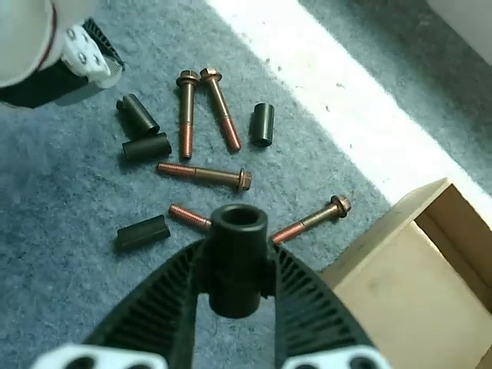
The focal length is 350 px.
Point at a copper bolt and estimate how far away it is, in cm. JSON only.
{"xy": [211, 76], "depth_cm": 29.6}
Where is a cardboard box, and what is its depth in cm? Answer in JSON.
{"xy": [413, 278], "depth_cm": 30.3}
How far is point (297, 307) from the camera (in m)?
0.09
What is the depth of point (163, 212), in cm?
26.9
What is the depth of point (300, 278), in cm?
10.4
